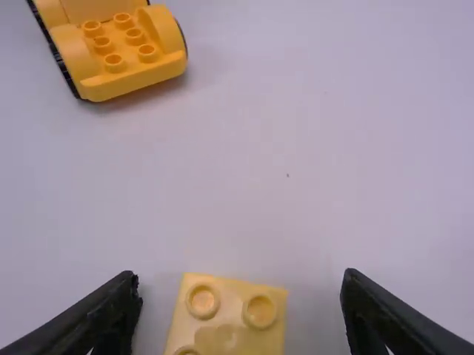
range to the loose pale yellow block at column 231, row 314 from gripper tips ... 0.6 inches
